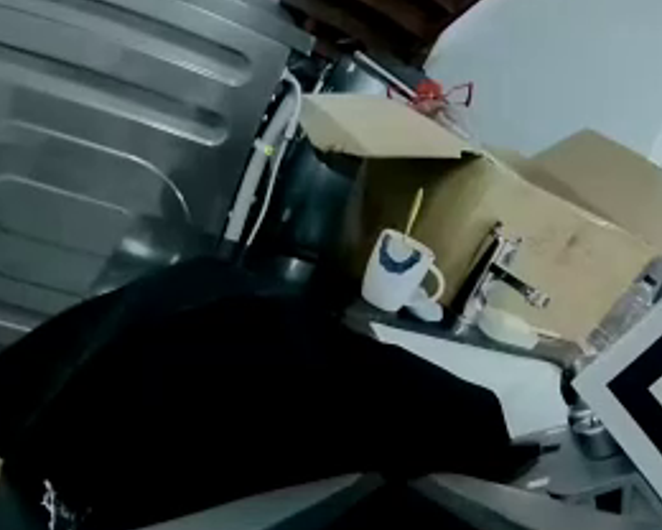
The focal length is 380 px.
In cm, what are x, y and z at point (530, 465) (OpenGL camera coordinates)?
(8.2, -8.5, -13.6)

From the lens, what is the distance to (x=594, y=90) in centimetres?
110.4

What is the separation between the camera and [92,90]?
1.636ft

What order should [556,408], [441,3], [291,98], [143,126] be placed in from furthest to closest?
[441,3] → [291,98] → [143,126] → [556,408]

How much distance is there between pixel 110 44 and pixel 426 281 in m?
0.551

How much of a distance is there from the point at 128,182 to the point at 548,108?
1438mm

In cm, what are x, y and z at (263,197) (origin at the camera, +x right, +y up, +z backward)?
(-12.2, 12.0, -69.2)

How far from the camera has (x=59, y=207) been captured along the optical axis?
0.551 meters

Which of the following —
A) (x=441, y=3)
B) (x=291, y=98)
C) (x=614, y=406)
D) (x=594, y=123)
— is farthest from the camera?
(x=441, y=3)

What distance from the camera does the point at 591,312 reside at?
2.404 ft

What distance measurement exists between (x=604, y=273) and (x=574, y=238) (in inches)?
6.11

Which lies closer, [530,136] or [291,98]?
[291,98]

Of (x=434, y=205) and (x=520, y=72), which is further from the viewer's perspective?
(x=520, y=72)

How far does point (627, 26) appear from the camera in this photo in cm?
100.8

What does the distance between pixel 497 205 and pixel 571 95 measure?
104.0cm

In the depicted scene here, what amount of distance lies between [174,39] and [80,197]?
268 mm

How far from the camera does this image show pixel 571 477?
0.106m

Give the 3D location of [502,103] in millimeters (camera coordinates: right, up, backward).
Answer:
(745, 739, -1539)

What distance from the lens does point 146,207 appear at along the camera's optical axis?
0.588 metres

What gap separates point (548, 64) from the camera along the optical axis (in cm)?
133.1

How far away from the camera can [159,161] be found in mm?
564

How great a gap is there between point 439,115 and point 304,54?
0.434 m

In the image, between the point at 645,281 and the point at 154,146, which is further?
the point at 645,281
